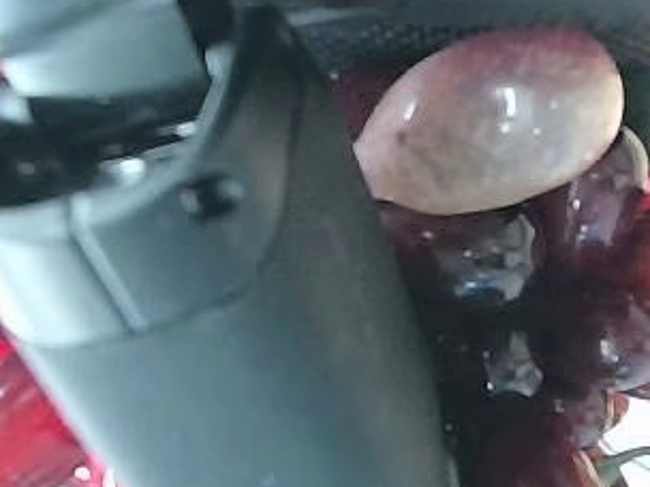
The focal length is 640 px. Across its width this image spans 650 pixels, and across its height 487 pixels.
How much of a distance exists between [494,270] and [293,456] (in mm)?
34

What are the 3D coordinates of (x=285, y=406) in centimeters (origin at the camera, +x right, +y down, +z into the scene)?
(-0.4, 1.6, 6.4)

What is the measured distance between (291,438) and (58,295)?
2.5cm

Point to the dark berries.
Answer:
[567, 332]

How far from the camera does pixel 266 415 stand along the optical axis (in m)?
0.06

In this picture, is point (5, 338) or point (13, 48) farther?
point (5, 338)

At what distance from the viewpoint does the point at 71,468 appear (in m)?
0.11

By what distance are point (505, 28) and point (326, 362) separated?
41mm

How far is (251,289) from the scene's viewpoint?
2.27 inches

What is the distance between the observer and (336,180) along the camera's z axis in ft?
0.21

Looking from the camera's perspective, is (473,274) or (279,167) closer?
(279,167)

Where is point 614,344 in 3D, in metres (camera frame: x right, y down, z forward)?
(0.040, 0.014, 0.084)

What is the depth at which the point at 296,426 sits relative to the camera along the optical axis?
0.213ft

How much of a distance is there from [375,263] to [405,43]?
2.7 centimetres

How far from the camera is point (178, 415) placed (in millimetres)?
64

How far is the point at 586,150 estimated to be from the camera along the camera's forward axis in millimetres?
74

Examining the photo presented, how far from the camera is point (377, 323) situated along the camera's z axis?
0.07 meters

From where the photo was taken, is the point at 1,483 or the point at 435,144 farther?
the point at 1,483
